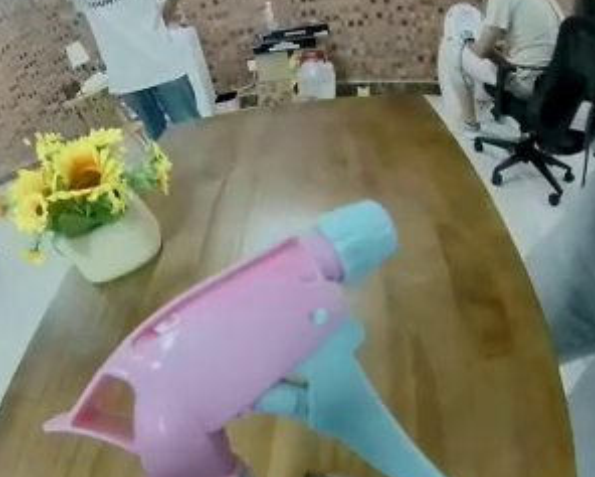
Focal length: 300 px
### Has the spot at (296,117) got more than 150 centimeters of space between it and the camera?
No.

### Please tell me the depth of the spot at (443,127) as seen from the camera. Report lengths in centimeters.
~55.1 centimeters.

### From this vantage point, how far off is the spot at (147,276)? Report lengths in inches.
~13.7 inches.

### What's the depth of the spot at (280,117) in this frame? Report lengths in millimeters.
~647 millimeters.

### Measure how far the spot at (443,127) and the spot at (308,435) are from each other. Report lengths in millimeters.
~551 millimeters.

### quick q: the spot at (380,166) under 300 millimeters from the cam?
No.

